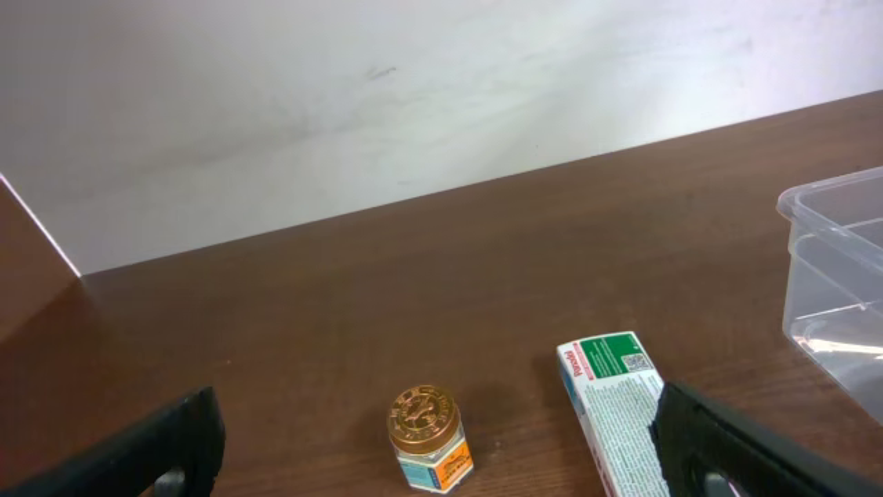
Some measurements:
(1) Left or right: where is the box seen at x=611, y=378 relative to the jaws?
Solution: right
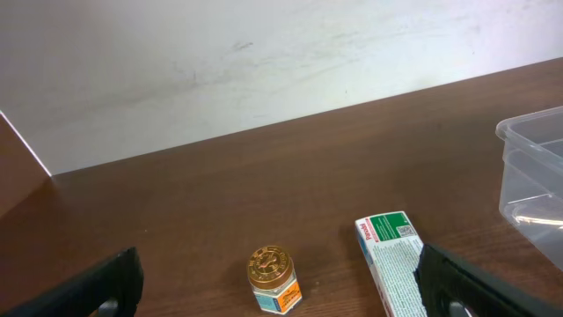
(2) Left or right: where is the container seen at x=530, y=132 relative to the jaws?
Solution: right
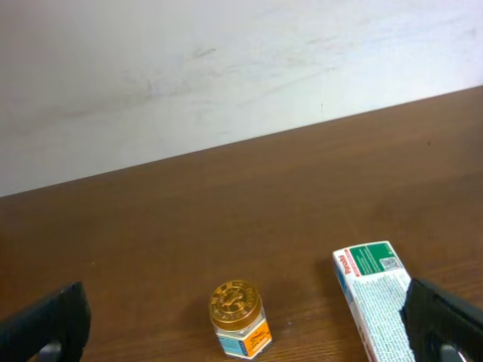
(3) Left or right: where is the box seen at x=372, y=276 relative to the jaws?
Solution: right
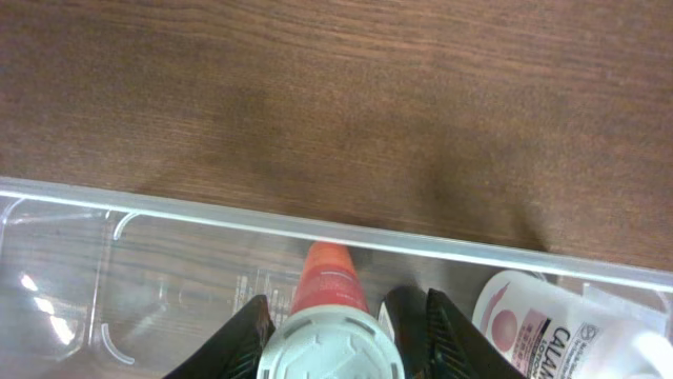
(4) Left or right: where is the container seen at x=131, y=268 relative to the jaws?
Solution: left
